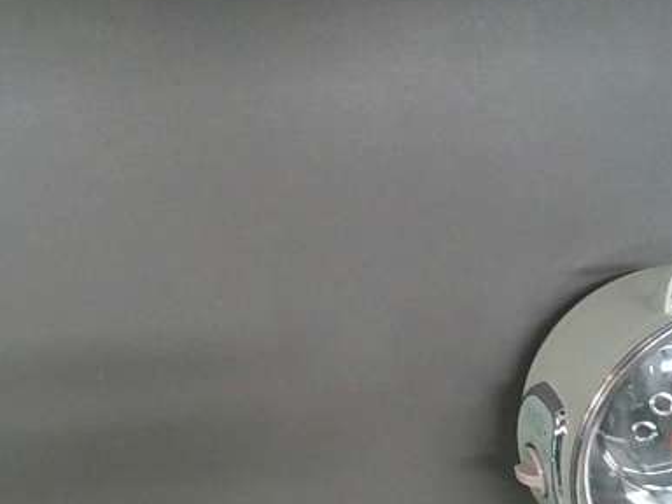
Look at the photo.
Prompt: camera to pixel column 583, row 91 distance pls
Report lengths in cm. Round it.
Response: about 55 centimetres

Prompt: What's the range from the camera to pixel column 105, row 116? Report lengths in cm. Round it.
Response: about 54 centimetres

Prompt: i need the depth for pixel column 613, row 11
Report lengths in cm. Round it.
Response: about 55 centimetres

